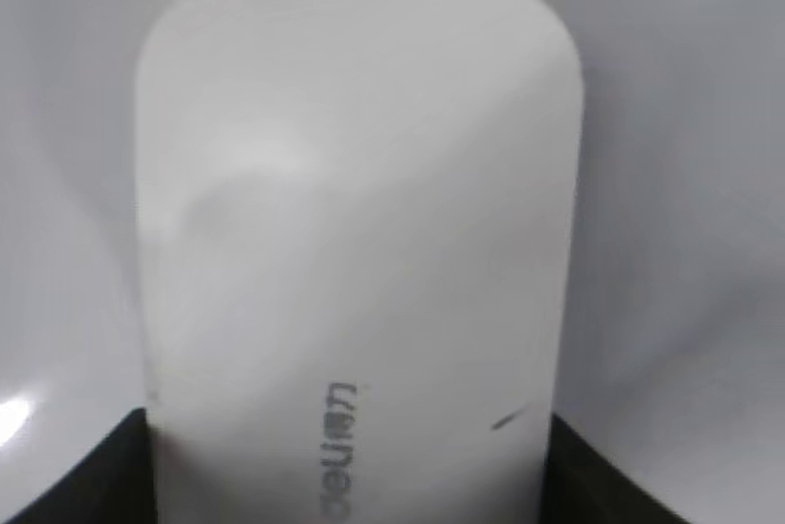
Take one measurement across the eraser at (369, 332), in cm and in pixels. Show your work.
Physical span ≈ 5.9 cm
Edge pixels: (147, 332), (560, 332)
Apparent span = 560 - 147 = 413 px
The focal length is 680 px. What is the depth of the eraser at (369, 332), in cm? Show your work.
Depth = focal length · physical span / apparent span = 680 · 5.9 / 413 = 9.7 cm
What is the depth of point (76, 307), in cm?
13.4
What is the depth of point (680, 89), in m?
0.12
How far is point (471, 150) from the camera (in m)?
0.09
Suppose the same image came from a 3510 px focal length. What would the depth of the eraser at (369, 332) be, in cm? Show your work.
Depth = focal length · physical span / apparent span = 3510 · 5.9 / 413 = 50.1 cm
